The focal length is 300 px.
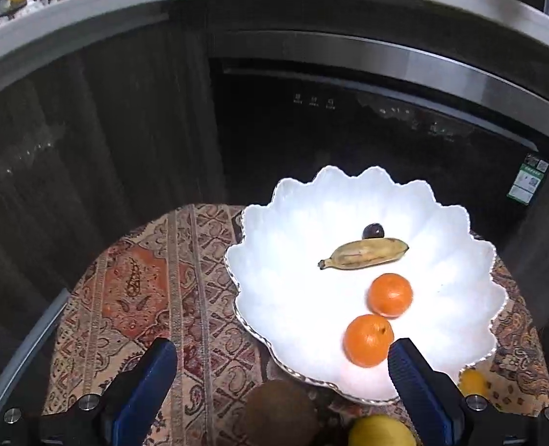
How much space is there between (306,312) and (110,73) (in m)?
0.430

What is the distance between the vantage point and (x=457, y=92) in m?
0.335

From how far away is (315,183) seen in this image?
1.215 ft

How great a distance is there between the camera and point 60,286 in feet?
1.259

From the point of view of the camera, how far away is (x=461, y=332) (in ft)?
0.809

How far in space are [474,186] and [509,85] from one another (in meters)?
0.183

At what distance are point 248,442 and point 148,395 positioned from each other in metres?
0.191

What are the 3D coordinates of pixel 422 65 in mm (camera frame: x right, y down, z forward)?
(198, -223, 337)

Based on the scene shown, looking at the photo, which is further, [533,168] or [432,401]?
[533,168]

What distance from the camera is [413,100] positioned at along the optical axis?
0.382m

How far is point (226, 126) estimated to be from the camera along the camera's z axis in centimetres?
57.2

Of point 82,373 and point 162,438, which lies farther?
point 82,373

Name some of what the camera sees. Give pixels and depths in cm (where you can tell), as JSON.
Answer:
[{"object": "small round table", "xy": [129, 270], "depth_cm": 35.5}, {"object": "grey counter", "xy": [40, 29]}, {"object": "white scalloped bowl", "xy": [286, 231], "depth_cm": 34.8}, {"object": "kiwi", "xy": [280, 414], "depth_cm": 19.1}, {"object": "small banana", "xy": [363, 252], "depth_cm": 32.2}]

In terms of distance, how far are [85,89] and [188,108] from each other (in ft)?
0.791

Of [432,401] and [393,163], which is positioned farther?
[393,163]

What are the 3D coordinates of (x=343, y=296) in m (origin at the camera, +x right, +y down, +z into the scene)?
(0.075, 0.079, 0.314)

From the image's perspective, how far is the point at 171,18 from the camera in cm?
41.9

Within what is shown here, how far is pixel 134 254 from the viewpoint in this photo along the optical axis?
0.375 metres
